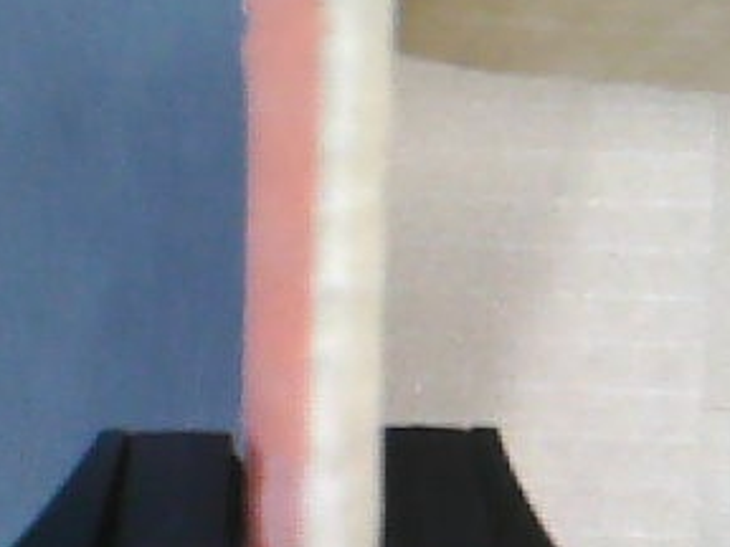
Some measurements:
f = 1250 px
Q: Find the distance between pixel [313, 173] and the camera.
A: 8.5 centimetres
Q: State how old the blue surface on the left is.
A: Can't tell from the photo
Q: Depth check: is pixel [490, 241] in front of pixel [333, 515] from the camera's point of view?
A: no
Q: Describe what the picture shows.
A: Two black gripper fingers sit on either side of an upright pink and cream strip, with a blue surface on the left and a pale, faintly lined surface on the right.
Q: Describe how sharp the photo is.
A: Blurry and low-detail
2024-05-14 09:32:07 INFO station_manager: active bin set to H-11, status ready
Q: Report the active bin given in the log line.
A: H-11
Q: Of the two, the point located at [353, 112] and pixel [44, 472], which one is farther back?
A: pixel [44, 472]
